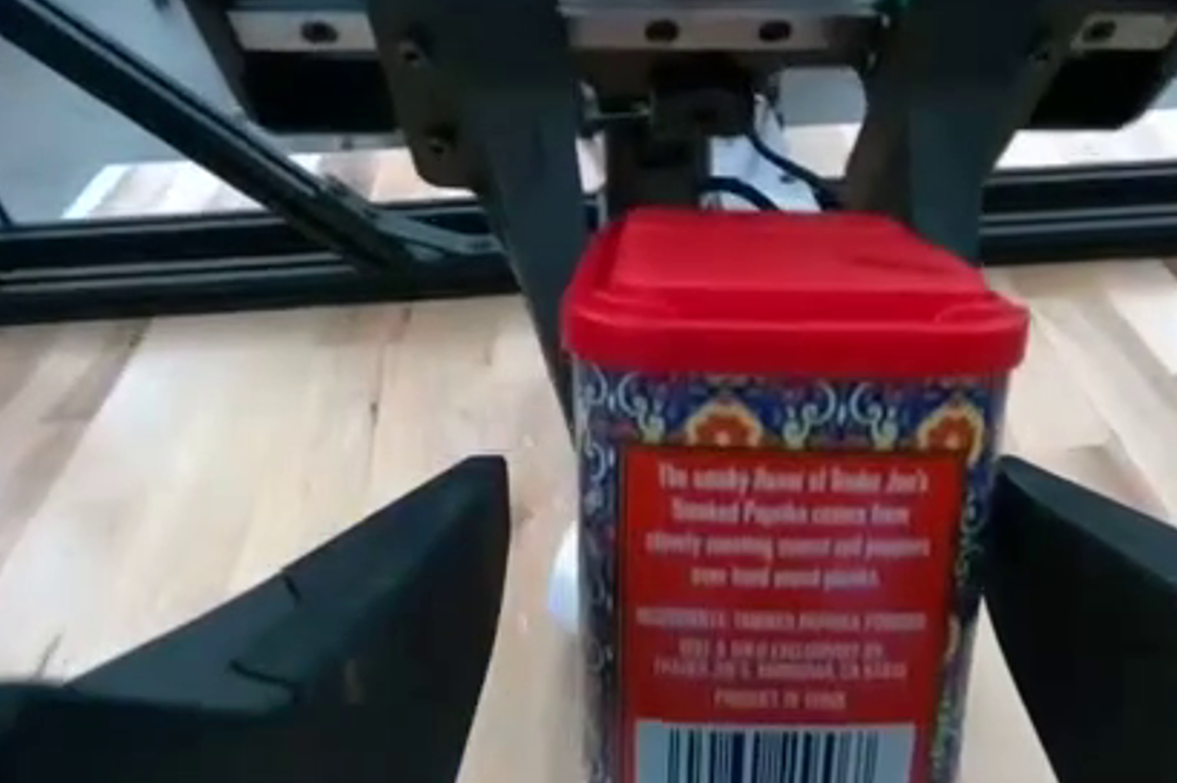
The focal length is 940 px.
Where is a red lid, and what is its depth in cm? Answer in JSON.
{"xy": [715, 292], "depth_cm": 9.3}
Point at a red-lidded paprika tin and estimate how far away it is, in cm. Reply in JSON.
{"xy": [792, 346], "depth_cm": 9.0}
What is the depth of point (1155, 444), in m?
0.383
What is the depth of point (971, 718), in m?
0.287
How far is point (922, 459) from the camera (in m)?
0.093
